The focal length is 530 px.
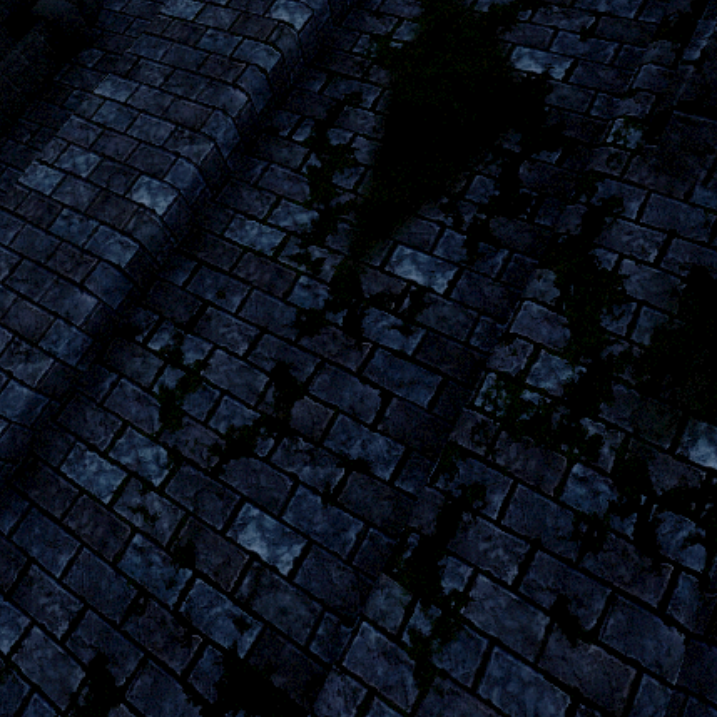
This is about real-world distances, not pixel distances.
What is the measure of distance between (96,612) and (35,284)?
1683mm

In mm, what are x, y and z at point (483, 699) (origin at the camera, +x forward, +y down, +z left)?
(1909, 1164, -417)

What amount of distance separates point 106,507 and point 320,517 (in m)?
1.07

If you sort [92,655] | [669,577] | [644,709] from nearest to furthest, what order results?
[644,709] → [669,577] → [92,655]

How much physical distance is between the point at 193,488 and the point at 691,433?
2126 millimetres

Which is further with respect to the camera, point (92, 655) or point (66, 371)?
point (66, 371)

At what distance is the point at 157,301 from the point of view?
2947 millimetres

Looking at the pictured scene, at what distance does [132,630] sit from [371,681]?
1133 millimetres

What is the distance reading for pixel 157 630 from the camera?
2343 mm

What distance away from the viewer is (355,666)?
1.98m

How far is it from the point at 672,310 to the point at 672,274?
0.54 feet

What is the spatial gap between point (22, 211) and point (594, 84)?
337cm

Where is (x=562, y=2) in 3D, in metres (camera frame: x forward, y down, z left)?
(3.40, -2.23, -1.25)

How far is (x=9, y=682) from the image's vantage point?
2322 millimetres

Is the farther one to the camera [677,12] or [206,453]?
[677,12]

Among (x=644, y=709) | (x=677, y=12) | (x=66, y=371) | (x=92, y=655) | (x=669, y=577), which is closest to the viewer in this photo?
(x=644, y=709)

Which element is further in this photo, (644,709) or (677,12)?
(677,12)

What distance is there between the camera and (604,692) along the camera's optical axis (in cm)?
189

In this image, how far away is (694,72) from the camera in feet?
8.45

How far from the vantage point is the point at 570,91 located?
3152mm

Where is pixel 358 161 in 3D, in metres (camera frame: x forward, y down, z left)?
(3.14, -1.17, 0.02)

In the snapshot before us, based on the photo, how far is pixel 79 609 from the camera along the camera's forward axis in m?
2.40

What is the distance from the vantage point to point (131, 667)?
2301 mm
